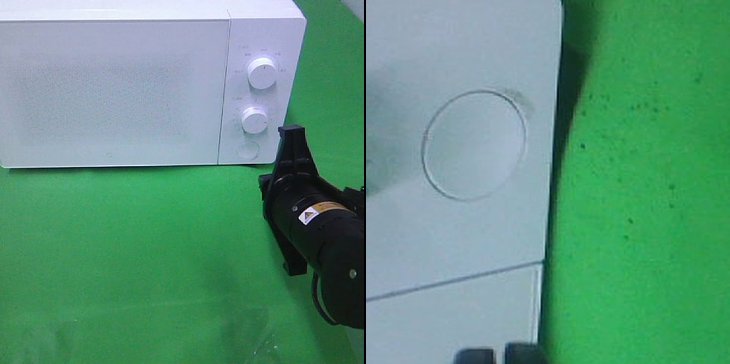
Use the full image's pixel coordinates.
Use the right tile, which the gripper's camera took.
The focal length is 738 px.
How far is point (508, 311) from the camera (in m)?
0.257
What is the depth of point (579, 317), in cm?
25.0
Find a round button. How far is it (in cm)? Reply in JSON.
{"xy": [474, 147], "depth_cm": 22.2}
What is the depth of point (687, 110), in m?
0.197
